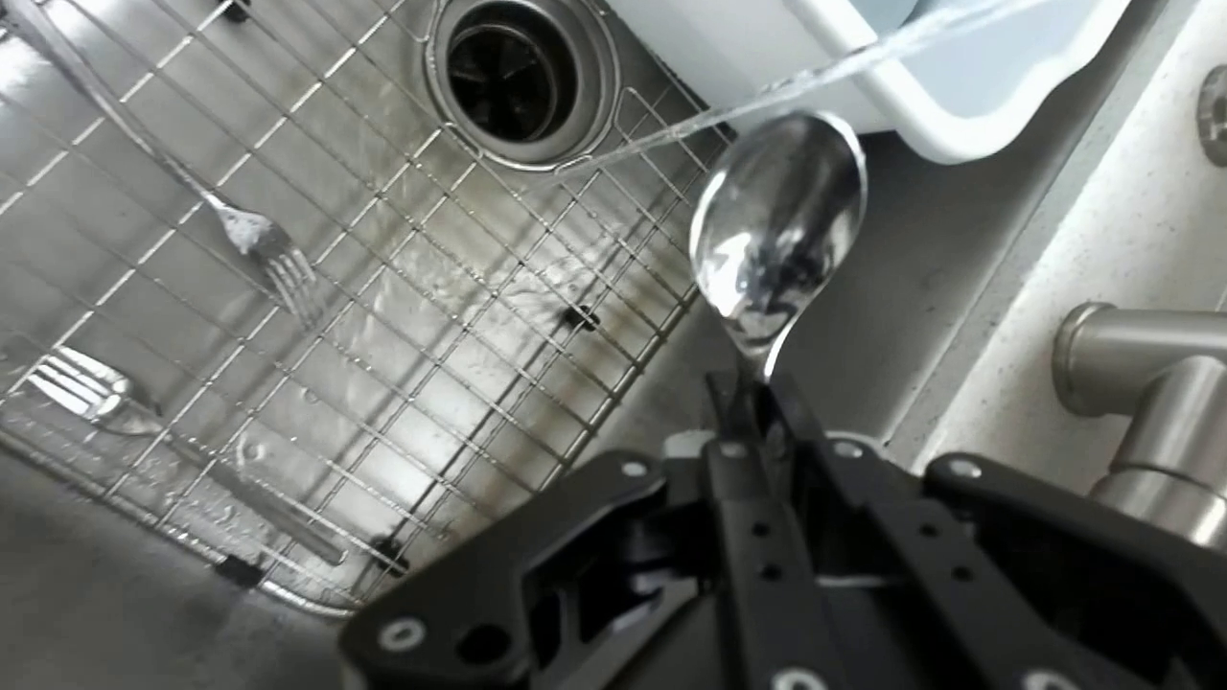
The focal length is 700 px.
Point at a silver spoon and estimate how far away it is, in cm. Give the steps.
Position in the image: (777, 212)
Edges: (715, 309), (840, 119)
Span in the image = √((840 − 715)² + (309 − 119)²) = 227 px
Actual span ≈ 5.1 cm
Distance from the camera = focal length × actual span / span in the image = 700 × 5.1 / 227 = 15.7 cm
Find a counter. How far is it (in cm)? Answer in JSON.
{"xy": [1007, 411], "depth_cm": 30.4}
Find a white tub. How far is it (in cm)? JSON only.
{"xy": [728, 48], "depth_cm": 37.4}
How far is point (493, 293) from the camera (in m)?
0.433
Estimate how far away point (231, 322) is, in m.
0.374
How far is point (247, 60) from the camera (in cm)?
36.9
